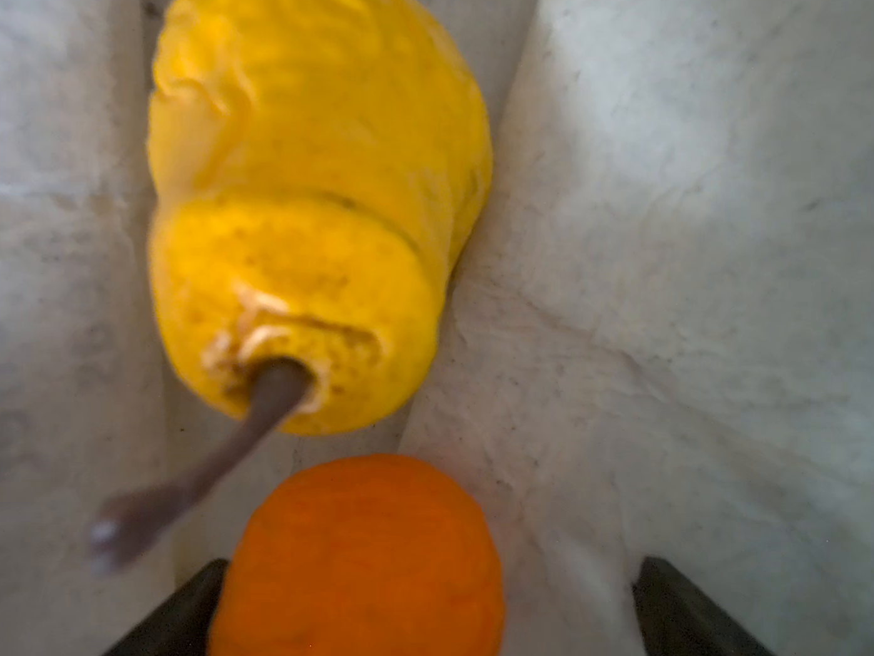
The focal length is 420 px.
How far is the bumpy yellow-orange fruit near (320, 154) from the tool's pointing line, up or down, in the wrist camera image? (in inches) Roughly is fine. 3 inches up
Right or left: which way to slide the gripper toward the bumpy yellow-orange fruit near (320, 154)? left
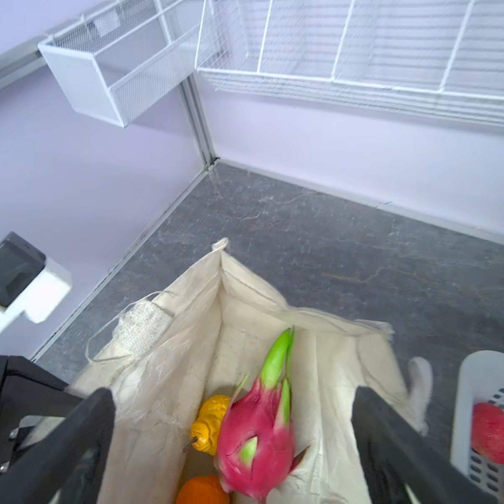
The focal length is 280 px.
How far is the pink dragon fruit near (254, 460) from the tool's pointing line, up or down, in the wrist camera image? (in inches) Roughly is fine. 10 inches down
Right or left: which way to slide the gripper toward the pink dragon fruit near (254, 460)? right
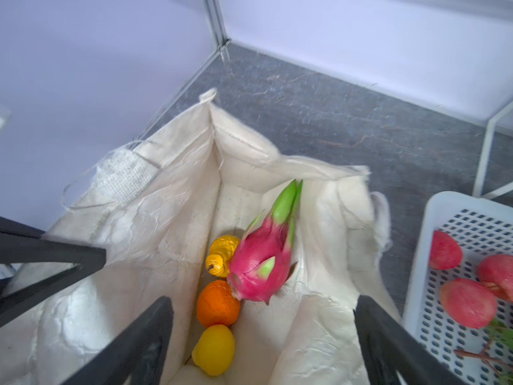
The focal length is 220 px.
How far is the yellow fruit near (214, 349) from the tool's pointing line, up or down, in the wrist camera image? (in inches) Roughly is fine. 10 inches down
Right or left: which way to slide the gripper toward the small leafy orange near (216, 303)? left
